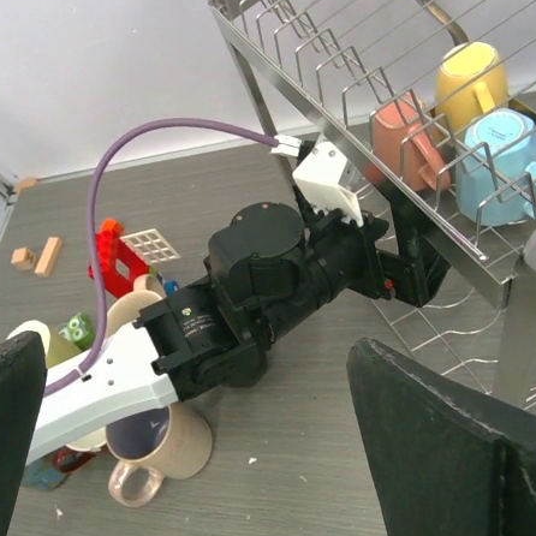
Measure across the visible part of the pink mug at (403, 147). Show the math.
Physical span ~ 10.5 cm
Opposite edges: (383, 106), (424, 187)
Span in pixels = sqrt((424 - 383)**2 + (187 - 106)**2) = 91 px
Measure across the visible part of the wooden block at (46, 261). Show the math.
Physical span ~ 7.7 cm
Opposite edges: (40, 276), (57, 237)
Span in pixels = sqrt((57 - 40)**2 + (276 - 237)**2) = 43 px
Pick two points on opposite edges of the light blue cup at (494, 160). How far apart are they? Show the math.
Physical span ~ 12.0 cm
Opposite edges: (478, 119), (518, 221)
Span in pixels = sqrt((518 - 478)**2 + (221 - 119)**2) = 110 px
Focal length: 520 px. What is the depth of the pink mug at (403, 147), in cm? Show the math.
Distance = focal length * physical span / span in pixels = 520 * 10.5 / 91 = 60.0 cm
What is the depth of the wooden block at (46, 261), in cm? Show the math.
Distance = focal length * physical span / span in pixels = 520 * 7.7 / 43 = 93.1 cm
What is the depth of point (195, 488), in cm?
63.4
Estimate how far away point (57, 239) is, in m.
0.949
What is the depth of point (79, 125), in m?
0.951
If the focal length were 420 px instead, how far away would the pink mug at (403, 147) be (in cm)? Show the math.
Distance = focal length * physical span / span in pixels = 420 * 10.5 / 91 = 48.5 cm
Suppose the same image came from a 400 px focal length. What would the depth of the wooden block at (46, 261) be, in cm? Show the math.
Distance = focal length * physical span / span in pixels = 400 * 7.7 / 43 = 71.6 cm
